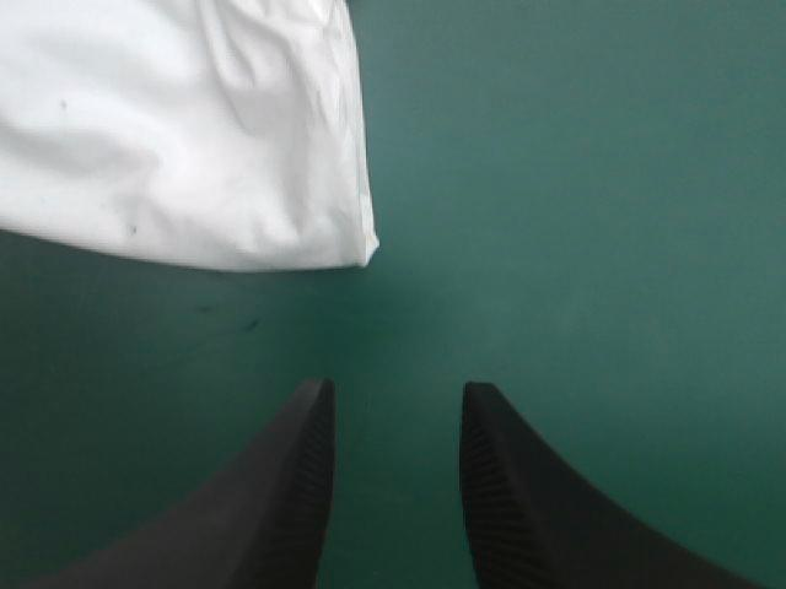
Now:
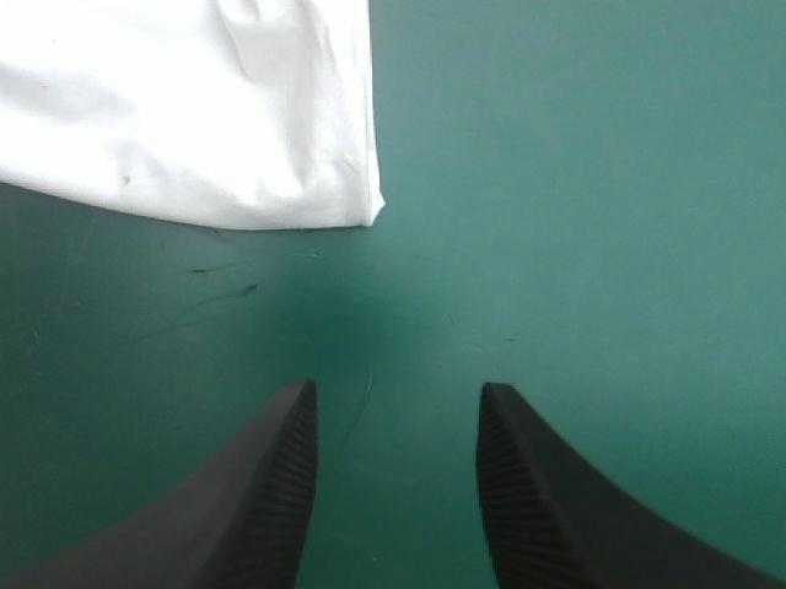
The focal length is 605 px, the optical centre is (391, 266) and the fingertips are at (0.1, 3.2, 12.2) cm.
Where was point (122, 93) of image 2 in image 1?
[128, 151]
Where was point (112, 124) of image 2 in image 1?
[118, 179]
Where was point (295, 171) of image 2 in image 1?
[292, 220]
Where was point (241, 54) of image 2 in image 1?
[239, 115]
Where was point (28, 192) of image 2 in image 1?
[39, 241]
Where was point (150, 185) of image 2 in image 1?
[156, 235]
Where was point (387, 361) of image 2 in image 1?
[384, 388]
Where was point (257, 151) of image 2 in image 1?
[255, 202]
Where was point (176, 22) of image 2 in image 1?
[176, 86]
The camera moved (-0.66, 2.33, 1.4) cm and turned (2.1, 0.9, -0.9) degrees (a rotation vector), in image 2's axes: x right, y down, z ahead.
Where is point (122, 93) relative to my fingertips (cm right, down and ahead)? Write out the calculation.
In image 1: (128, 151)
Lens distortion: small
Corrected for the turn = (128, 151) rotated by (-2.1, -0.9, 0.9) degrees = (120, 169)
Shift in y = 169 - 93 = 76 px
Pixels from centre = 169 - 266 = -97 px
Depth = (focal length * move down - pixels from centre * move ahead) / shift = (605 * 2.33 - (-97) * 1.4) / 76 = (1409.65 - (-135.8)) / 76 = 1545.45 / 76 = 20.3 cm
Right of the camera: about -9.0 cm
Down from the camera: about -5.7 cm
From the fingertips = (right, down, depth) - fingertips = (-9.0, -5.7, 20.3) - (0.1, 3.2, 12.2) = (-9.1, -8.9, 8.1) cm
Would the fingertips close on that exact spot? no
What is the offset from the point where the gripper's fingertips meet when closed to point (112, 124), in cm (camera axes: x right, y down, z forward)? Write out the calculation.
In image 1: (118, 179)
Lens distortion: small
Corrected for the turn = (118, 179) rotated by (-2.1, -0.9, 0.9) degrees = (109, 197)
Shift in y = 197 - 124 = 73 px
Pixels from centre = 197 - 266 = -69 px
Depth = (focal length * move down - pixels from centre * move ahead) / shift = (605 * 2.33 - (-69) * 1.4) / 73 = (1409.65 - (-96.6)) / 73 = 1506.25 / 73 = 20.6 cm
Right of the camera: about -9.4 cm
Down from the camera: about -4.8 cm
From the fingertips = (right, down, depth) - fingertips = (-9.4, -4.8, 20.6) - (0.1, 3.2, 12.2) = (-9.5, -8.0, 8.4) cm
Would the fingertips close on that exact spot? no
